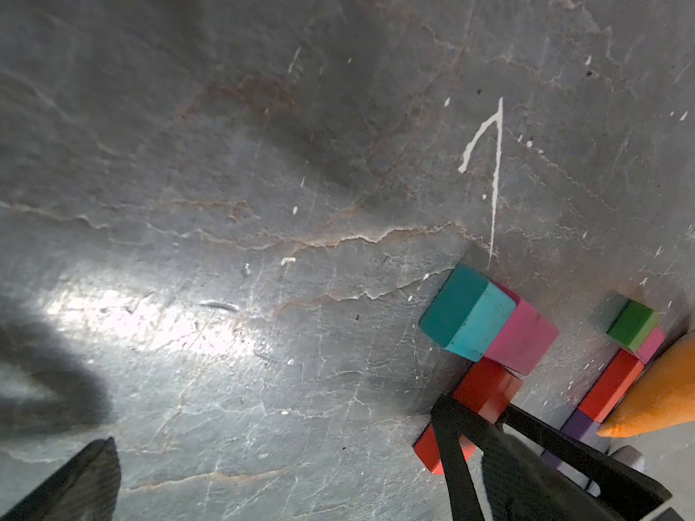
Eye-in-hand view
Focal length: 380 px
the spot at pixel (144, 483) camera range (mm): 111
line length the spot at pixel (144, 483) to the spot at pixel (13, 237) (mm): 81
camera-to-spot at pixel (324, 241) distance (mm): 111
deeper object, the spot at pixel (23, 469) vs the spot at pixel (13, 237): spot at pixel (23, 469)
